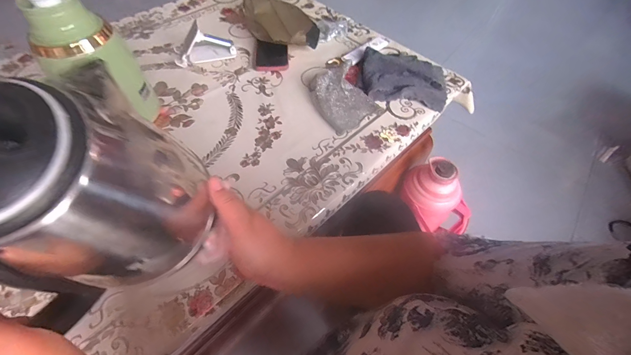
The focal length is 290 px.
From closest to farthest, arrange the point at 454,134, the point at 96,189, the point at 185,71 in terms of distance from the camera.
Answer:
1. the point at 96,189
2. the point at 185,71
3. the point at 454,134

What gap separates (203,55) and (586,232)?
153.8 cm

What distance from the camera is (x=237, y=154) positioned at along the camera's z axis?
532mm

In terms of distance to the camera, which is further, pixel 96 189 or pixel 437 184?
pixel 437 184

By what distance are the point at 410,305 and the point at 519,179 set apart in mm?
1304

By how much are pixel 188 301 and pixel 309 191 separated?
239mm

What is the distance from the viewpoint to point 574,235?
1196 millimetres

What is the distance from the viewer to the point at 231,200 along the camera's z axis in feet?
0.950

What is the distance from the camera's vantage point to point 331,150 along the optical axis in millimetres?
547

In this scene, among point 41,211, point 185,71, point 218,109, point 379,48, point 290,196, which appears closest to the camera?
point 41,211

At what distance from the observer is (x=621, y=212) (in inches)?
40.97

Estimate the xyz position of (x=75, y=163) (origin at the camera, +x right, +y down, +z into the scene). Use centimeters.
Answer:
(-12.9, -0.8, 15.4)

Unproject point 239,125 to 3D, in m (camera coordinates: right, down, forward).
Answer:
(-0.152, -0.102, 0.571)

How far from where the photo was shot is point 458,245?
0.329m

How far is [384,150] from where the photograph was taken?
0.552m

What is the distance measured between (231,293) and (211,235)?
0.454 feet

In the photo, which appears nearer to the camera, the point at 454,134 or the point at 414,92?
the point at 414,92

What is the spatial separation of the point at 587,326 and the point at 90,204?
12.22 inches

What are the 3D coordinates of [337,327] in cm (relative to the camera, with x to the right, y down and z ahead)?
(3.0, 20.4, 39.0)

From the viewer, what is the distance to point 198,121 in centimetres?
57.6

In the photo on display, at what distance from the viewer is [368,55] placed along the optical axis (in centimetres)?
65.2

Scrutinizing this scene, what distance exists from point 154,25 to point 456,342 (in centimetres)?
94.1

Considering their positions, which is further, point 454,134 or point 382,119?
point 454,134
